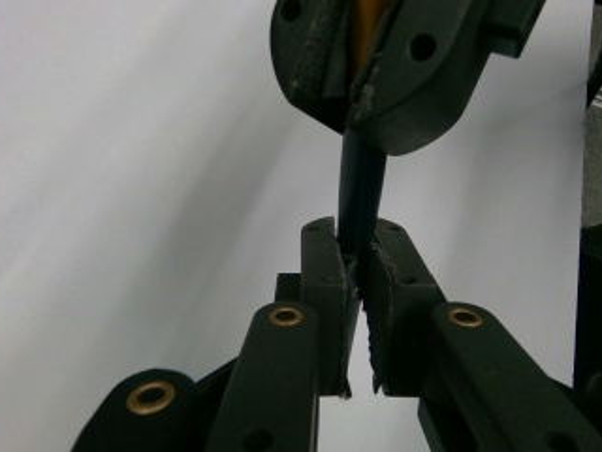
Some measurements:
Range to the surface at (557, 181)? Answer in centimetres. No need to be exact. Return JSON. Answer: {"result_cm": 25}
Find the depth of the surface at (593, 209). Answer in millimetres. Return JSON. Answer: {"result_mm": 1017}
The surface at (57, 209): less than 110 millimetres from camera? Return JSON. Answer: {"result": false}
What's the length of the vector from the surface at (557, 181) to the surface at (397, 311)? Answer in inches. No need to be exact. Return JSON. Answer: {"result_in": 9}
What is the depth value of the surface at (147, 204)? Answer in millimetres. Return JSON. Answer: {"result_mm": 225}
